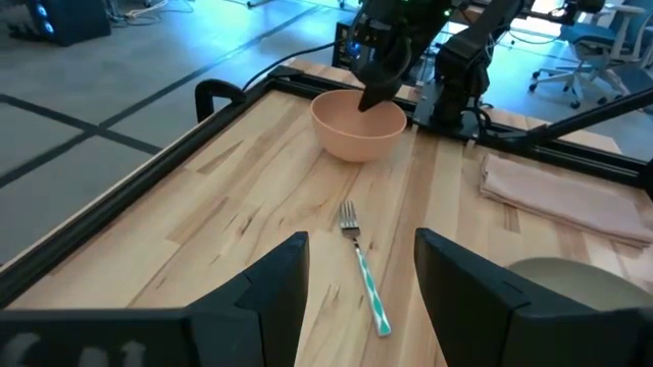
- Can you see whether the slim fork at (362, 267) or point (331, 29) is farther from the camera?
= point (331, 29)
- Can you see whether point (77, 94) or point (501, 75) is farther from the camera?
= point (501, 75)
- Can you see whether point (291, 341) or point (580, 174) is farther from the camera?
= point (580, 174)
